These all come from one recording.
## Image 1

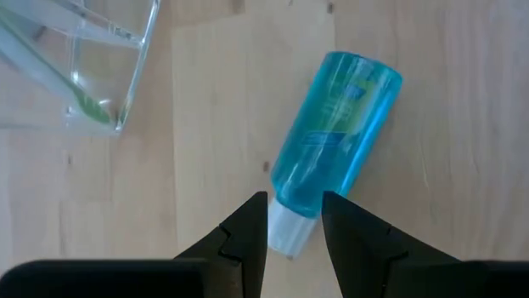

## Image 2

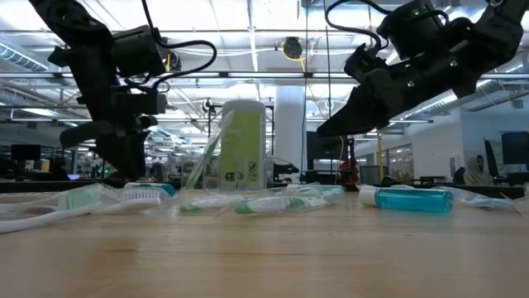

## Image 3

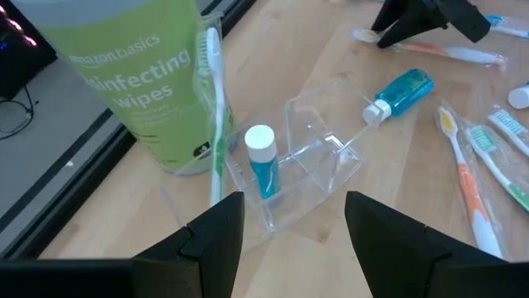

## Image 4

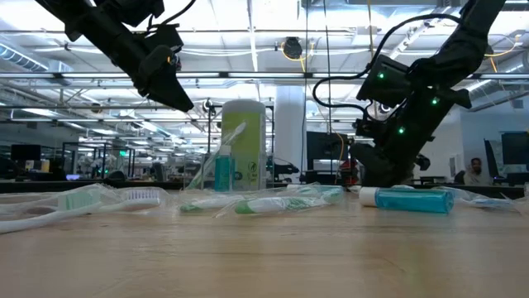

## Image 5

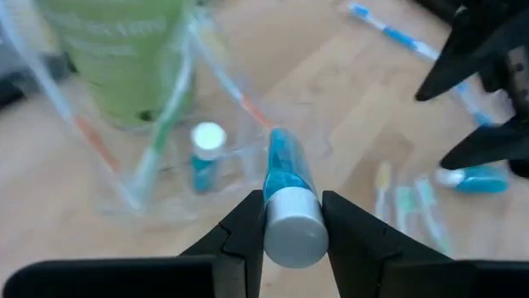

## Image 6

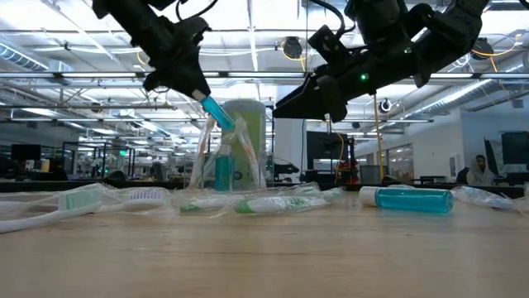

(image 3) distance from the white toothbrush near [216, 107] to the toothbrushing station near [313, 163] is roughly 0.134 metres
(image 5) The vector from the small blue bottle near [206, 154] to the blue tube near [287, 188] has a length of 0.107 metres.
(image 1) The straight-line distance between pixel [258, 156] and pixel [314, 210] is 0.043 metres.
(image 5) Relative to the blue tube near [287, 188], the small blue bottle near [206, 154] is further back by 0.094 metres.
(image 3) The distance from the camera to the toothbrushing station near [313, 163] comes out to 0.292 metres.
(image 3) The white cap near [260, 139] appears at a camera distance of 0.199 metres.
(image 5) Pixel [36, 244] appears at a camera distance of 0.227 metres.
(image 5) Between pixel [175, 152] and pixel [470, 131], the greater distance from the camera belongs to pixel [470, 131].
